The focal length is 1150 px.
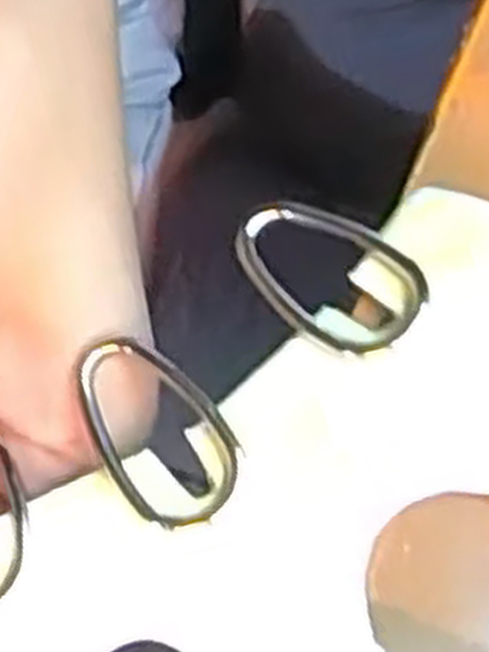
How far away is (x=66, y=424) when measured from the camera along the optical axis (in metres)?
0.186

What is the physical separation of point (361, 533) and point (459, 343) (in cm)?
3.4

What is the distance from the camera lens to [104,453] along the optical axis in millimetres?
179

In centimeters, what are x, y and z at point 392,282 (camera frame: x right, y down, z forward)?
(2.3, -0.7, 18.7)

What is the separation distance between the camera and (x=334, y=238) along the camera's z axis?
0.191m

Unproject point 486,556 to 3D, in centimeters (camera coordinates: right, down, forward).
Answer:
(3.7, 3.5, 17.9)

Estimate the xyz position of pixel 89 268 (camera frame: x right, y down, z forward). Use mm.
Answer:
(-25, -9, 182)

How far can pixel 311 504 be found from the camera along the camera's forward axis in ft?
0.583

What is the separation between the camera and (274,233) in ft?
0.627

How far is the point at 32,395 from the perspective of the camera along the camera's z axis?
0.605ft

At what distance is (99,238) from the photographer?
18.4 centimetres

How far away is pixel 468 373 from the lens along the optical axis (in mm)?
183

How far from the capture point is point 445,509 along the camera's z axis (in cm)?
18.0

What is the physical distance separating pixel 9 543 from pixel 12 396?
24mm
